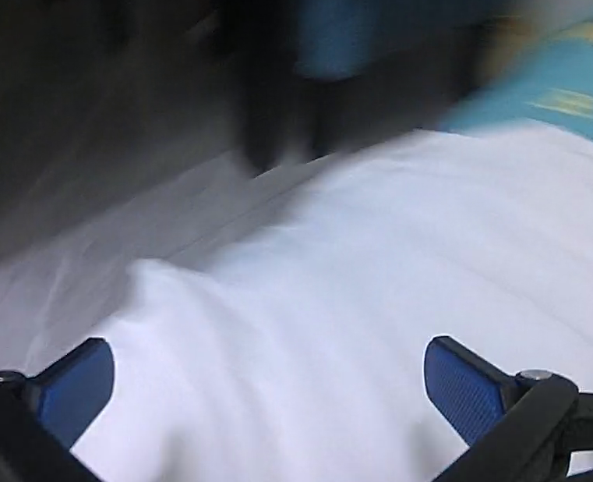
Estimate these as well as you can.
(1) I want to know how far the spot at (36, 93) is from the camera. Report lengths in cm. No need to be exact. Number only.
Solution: 91
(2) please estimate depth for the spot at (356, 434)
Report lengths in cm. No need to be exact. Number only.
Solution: 23
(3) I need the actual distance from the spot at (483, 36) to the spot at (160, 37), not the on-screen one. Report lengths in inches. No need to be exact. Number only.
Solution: 24
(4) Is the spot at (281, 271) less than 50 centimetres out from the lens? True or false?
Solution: true
